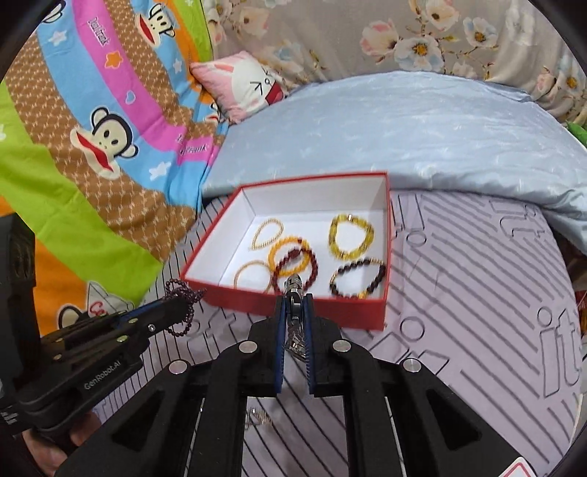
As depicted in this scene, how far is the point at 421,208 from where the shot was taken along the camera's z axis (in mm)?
288

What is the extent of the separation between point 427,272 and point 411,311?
53 mm

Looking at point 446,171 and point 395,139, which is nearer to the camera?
point 446,171

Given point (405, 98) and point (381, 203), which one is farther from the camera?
point (405, 98)

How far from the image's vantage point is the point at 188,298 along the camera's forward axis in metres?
0.162

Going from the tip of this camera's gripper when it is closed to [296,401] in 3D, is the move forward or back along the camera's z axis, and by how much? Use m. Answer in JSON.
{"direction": "forward", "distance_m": 0.051}

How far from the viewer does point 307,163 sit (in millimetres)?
395

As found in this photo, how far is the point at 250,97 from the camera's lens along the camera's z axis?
77.2 cm

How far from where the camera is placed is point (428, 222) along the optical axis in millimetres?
268

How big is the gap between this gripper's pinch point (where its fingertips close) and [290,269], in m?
0.158

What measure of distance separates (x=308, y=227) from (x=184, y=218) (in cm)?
29.3

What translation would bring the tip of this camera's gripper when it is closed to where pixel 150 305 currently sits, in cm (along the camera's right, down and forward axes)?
(-10.7, 0.7, 1.0)

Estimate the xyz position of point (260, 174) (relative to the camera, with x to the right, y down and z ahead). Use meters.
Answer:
(-0.065, -0.138, 0.417)

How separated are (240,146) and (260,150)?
0.350 ft

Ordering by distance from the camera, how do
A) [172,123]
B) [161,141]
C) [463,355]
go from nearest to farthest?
[463,355]
[161,141]
[172,123]

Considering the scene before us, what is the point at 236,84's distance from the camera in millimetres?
721

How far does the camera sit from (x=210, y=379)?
2.31 inches

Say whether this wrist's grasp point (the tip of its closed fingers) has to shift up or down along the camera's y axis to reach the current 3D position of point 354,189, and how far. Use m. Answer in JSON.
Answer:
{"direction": "up", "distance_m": 0.116}

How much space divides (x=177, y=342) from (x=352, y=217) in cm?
29.9

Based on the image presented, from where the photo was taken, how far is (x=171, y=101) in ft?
1.817

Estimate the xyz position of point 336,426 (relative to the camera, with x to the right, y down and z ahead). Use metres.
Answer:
(0.037, 0.160, 0.154)

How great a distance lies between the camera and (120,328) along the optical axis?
99 mm

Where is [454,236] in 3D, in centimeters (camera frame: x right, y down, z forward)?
(20.4, -1.3, 23.8)

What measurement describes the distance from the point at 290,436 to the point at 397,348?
132 mm

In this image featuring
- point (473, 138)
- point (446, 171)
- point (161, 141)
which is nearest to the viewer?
point (446, 171)

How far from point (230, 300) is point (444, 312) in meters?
0.230

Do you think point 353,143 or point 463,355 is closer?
point 463,355
